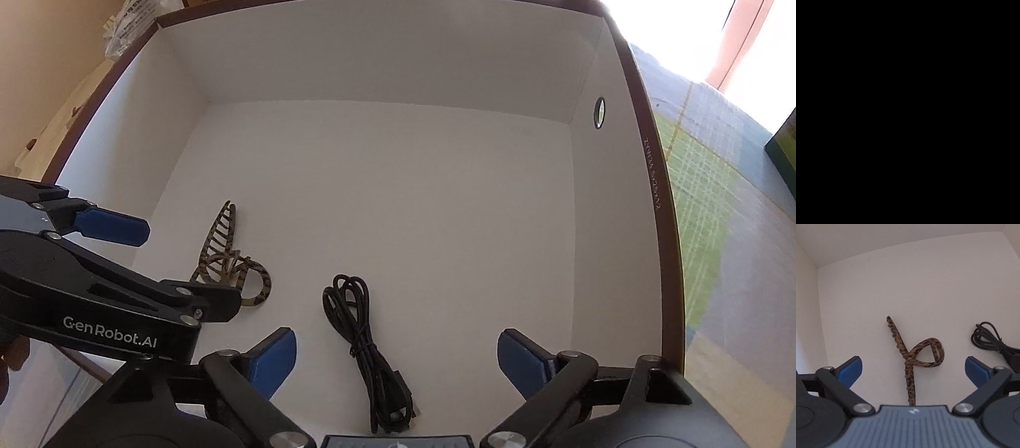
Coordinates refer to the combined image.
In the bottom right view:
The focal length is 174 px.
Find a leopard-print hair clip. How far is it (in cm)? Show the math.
Position in the image: (914, 351)
Edge pixels: (904, 359), (943, 349)
Span in pixels = √((943 − 904)² + (359 − 349)²) = 40 px
Physical span ≈ 4.6 cm
Depth = focal length × physical span / span in pixels = 174 × 4.6 / 40 = 20.0 cm
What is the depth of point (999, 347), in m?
0.20
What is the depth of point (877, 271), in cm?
23.9
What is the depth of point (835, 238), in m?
0.20
